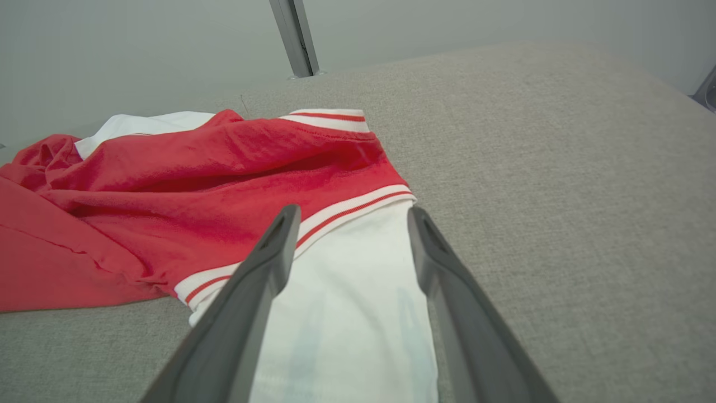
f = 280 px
Q: What depth does the camera see the sleeve at 347,303 at? Measure in centimeters.
A: 14.9 cm
Q: Who is nearer to the camera, the spot at 527,283 or the spot at 516,32?
A: the spot at 527,283
Q: Measure how far the spot at 646,263 and the sleeve at 347,303 are from each other. Measure in centimeters.
A: 16.7 cm
Q: What depth does the camera see the spot at 146,122 at? Measure in centimeters.
A: 29.6 cm
Q: Distance of the spot at 428,24 from the lens? Measure in centimeters.
A: 56.5 cm
Q: Tell me the distance from the viewpoint to the spot at 646,263. Measure in centimeters.
A: 14.3 cm
Q: Relative to the camera, is the spot at 629,186 farther off than the spot at 81,160? Return a boolean.
A: false
